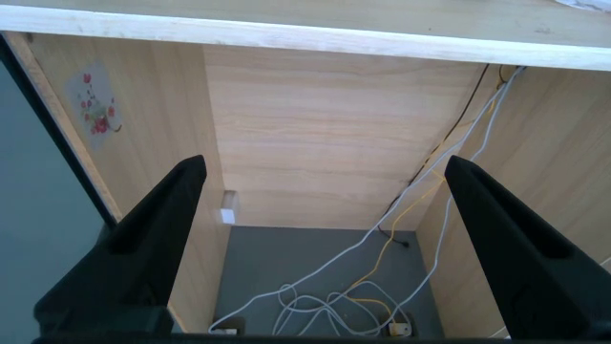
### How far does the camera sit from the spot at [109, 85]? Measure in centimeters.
37.4 cm

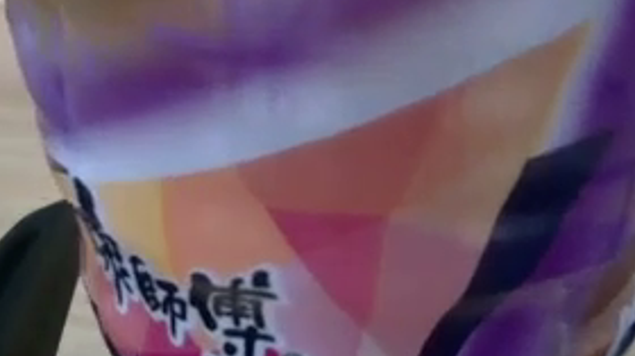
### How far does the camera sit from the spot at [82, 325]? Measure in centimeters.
25.5 cm

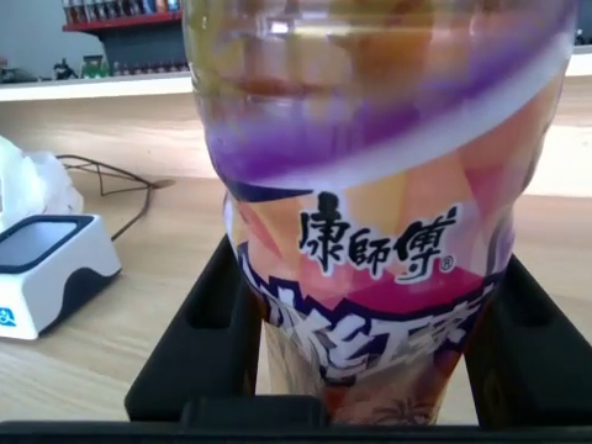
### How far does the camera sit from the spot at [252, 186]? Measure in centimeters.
6.9 cm

